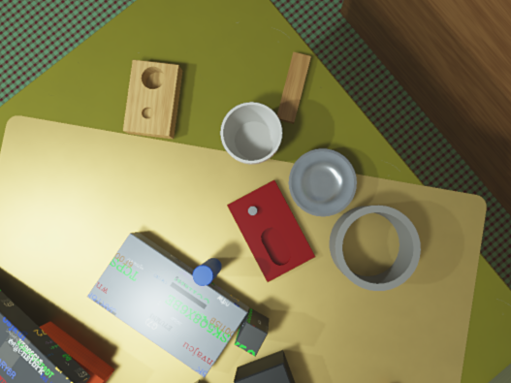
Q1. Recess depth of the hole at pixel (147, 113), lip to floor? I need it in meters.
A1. 0.006 metres

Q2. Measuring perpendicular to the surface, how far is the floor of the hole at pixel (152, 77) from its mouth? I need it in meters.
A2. 0.019 metres

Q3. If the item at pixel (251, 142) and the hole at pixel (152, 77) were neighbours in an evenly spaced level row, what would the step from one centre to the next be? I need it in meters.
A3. 0.137 metres

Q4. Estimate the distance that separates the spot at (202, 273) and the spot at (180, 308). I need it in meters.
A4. 0.067 metres

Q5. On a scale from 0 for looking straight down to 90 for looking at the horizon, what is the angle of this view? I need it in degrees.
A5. 4°

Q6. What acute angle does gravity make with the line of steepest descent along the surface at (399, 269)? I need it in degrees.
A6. 1°

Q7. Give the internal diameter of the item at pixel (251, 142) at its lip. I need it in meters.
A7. 0.061 metres

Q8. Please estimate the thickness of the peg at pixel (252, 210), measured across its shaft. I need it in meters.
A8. 0.010 metres

